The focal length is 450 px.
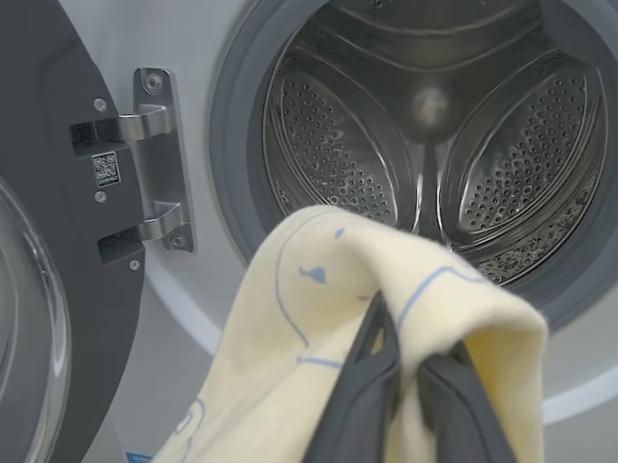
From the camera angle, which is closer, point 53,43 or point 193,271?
point 53,43

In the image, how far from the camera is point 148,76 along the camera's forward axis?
0.289 m

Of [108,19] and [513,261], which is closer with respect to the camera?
[108,19]

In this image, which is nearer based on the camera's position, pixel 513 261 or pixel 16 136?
pixel 16 136

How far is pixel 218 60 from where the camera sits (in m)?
0.278

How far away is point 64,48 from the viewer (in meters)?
0.263

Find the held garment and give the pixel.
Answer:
(316,302)

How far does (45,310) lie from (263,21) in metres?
0.203

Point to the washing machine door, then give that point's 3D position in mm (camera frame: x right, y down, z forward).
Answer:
[7,102], at (-143, -62, 247)

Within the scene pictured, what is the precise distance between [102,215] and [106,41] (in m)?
0.102

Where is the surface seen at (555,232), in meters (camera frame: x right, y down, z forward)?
(0.205, 0.001, 0.345)

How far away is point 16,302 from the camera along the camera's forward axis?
0.899 ft

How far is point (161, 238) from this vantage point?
34.6 cm

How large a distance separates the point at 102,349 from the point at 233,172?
0.478 ft

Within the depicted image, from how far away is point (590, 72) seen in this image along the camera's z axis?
0.280 meters

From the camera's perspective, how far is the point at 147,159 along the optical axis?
320 mm

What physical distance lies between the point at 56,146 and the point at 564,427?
42.6cm

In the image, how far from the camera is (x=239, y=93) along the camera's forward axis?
0.286 m

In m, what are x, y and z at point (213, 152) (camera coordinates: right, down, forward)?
(-0.059, -0.050, 0.305)
